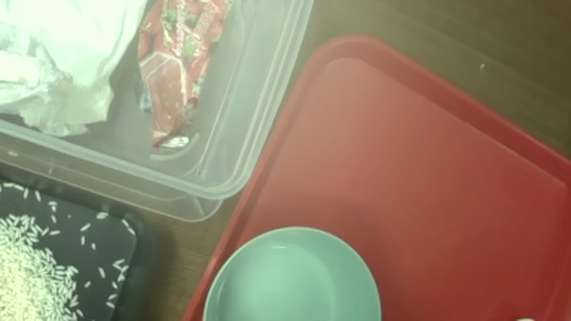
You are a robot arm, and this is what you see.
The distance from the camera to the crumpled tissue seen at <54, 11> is 29.1 centimeters.
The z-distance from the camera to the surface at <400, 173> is 39.2 centimeters.
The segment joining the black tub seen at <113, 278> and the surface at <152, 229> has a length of 4.2 centimeters.
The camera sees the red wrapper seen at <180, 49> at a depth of 32.0 centimeters.
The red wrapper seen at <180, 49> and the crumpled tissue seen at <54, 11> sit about 8.2 centimeters from each other.
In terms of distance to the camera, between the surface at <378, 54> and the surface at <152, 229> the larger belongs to the surface at <378, 54>.
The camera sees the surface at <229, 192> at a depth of 32.2 centimeters.
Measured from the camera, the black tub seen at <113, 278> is 31.4 centimeters away.
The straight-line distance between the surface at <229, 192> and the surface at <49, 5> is 16.5 centimeters.
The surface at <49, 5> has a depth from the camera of 29.0 centimeters.
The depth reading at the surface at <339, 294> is 34.9 centimeters.
